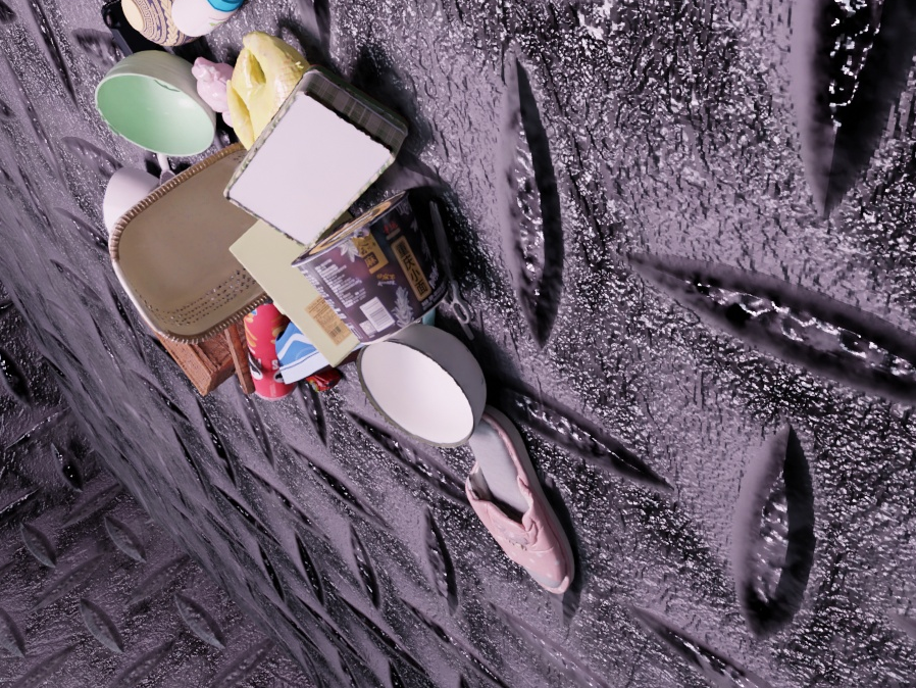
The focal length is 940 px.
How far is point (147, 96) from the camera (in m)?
1.114
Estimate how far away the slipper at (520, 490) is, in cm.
110.1
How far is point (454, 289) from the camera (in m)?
0.947
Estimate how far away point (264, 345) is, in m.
1.345
